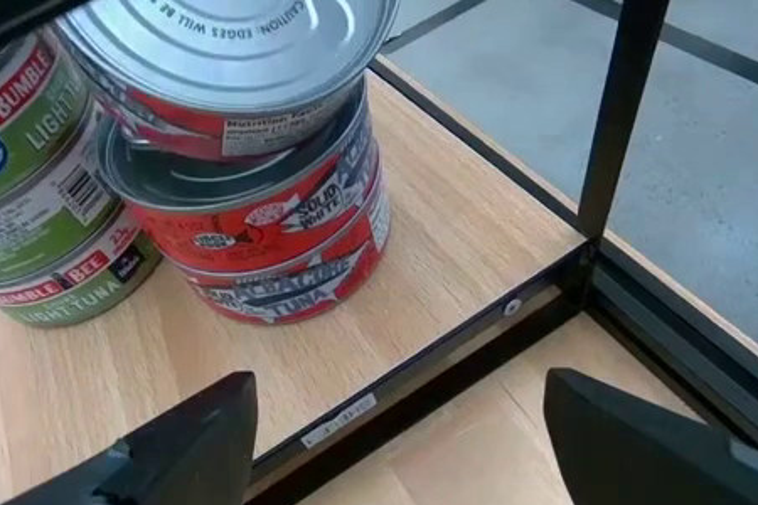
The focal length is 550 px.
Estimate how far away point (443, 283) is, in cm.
20.1
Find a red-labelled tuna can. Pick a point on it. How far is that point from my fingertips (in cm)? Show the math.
Where the fingertips would meet: pixel (396, 397), depth ≈ 10.9 cm
Red-labelled tuna can: pixel (234, 217), depth ≈ 15.9 cm
Forward = object depth − fingertip depth = 15.9 − 10.9 = 5.0 cm
Right of the fingertips ≈ -4.2 cm
Down from the fingertips ≈ -4.4 cm
Distance = √(forward² + right² + down²) = √(5.0² + (-4.2)² + (-4.4)²) = 7.9 cm
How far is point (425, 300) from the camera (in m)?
0.198
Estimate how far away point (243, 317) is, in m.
0.202
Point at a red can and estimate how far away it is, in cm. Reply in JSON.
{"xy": [283, 295], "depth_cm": 18.9}
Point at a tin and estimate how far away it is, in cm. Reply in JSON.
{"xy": [253, 74], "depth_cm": 13.5}
